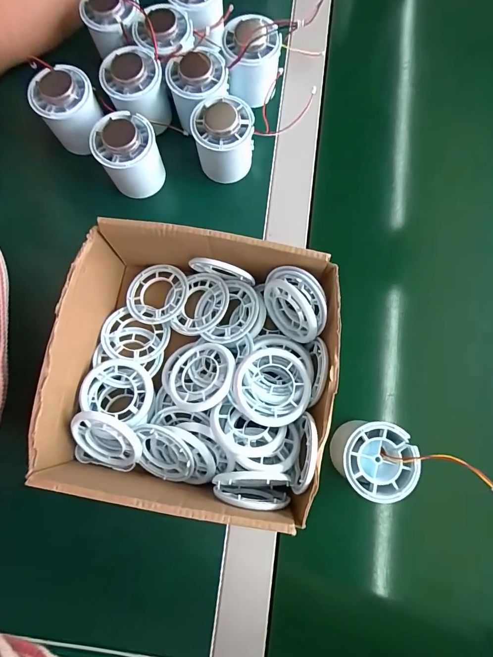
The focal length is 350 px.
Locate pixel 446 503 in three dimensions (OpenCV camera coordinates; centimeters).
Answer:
(35.1, 30.7, 61.9)

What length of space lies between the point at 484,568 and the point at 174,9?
848 millimetres

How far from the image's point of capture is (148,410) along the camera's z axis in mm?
286

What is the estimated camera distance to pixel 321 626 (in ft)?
1.14

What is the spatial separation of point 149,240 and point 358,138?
139.2cm

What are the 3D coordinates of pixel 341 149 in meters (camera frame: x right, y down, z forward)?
(0.393, -0.739, 1.460)

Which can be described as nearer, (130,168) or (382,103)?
(130,168)

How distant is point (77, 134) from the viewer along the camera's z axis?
33.8 cm

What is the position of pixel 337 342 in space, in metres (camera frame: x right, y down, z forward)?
(0.066, 0.010, 0.255)

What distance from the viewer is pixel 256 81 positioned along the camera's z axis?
0.34 metres

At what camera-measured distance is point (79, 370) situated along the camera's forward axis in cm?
29.4

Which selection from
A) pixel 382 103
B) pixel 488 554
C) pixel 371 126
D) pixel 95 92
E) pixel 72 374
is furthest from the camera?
pixel 371 126

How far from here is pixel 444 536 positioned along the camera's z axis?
60.3cm

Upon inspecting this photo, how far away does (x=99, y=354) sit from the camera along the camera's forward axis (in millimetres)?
302

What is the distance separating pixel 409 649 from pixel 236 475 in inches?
10.36

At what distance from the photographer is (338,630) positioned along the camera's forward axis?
34.0 centimetres

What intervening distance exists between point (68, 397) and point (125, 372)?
48 mm

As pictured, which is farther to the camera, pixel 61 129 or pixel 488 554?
pixel 488 554

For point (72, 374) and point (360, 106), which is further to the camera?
point (360, 106)

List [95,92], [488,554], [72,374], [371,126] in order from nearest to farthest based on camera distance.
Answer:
[72,374]
[95,92]
[488,554]
[371,126]

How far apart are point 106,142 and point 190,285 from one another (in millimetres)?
139

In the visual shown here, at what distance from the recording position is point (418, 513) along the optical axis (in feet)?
2.06

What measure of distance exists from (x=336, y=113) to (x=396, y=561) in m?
1.38
